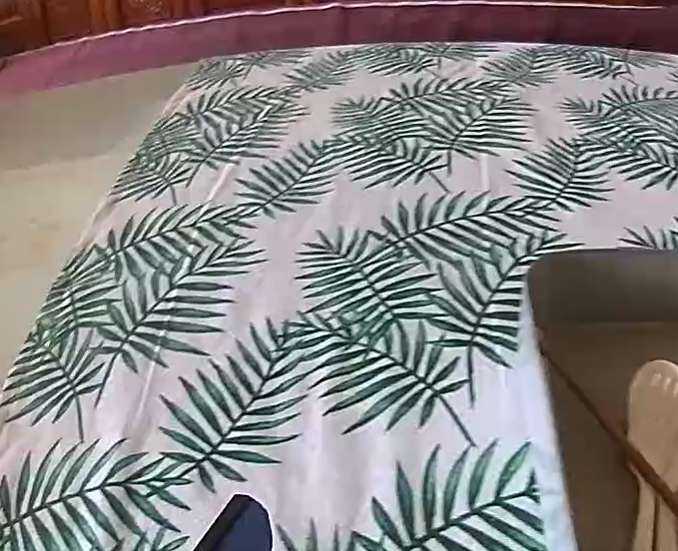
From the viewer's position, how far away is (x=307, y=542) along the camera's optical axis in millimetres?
244

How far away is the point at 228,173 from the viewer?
0.479 metres

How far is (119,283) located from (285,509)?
0.205m

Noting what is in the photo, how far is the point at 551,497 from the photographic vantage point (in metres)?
0.203

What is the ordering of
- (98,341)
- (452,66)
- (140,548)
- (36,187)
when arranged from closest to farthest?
(140,548) → (98,341) → (36,187) → (452,66)

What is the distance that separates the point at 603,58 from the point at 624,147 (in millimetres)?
204

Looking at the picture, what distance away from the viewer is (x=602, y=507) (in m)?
0.231

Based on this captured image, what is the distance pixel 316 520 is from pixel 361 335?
11.0 centimetres

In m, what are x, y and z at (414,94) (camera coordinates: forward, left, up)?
(0.554, -0.065, 0.169)

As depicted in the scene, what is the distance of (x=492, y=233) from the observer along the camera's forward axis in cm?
38.6

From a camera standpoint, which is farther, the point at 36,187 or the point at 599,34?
the point at 599,34

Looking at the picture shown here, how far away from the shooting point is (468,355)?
1.020 ft

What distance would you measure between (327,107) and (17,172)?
31.7 centimetres

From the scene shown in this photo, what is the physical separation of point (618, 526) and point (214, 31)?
3.769 feet

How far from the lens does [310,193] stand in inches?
17.48

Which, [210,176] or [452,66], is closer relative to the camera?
[210,176]

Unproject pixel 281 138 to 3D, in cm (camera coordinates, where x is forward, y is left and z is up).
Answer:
(51.4, 5.2, 11.5)

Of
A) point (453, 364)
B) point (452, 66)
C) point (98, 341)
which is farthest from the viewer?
point (452, 66)

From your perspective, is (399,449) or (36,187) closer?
(399,449)

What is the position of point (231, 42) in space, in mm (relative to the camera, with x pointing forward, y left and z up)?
(1067, 215, 423)

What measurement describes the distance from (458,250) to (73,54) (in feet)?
3.823

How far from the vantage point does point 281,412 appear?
29.8 centimetres

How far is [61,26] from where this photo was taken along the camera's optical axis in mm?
1316
